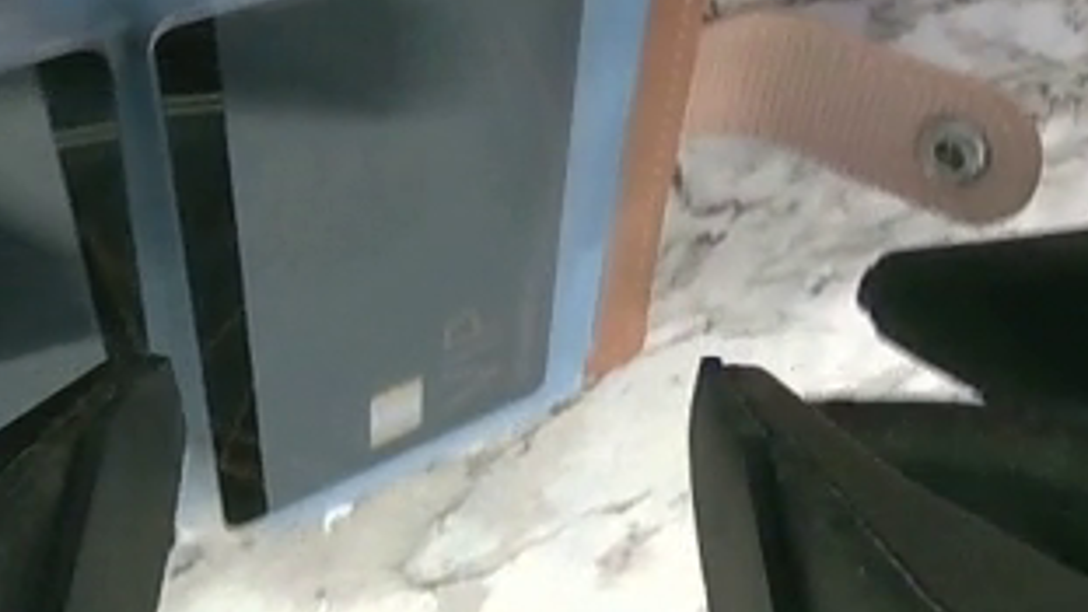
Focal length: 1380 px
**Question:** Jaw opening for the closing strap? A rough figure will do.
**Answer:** 2 centimetres.

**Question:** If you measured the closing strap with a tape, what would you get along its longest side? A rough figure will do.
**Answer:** 5 centimetres.

